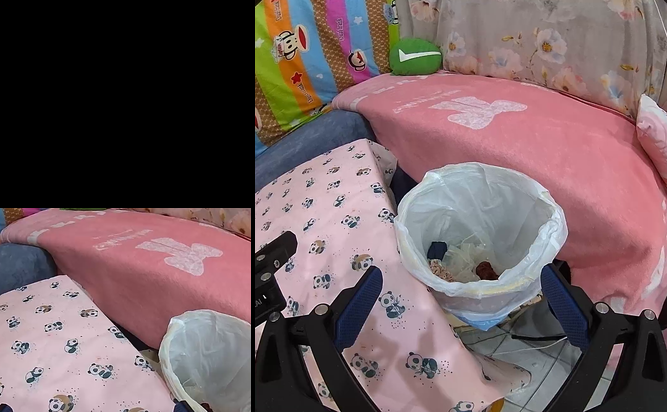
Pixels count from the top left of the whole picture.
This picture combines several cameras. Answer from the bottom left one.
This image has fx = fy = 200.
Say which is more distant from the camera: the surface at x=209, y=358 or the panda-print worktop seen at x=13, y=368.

the surface at x=209, y=358

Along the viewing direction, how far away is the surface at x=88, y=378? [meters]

0.273 m

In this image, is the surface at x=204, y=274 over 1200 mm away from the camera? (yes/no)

no

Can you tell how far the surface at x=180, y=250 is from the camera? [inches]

23.0 in

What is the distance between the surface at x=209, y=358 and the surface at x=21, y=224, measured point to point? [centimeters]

103.4 cm

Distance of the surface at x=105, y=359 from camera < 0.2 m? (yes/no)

no

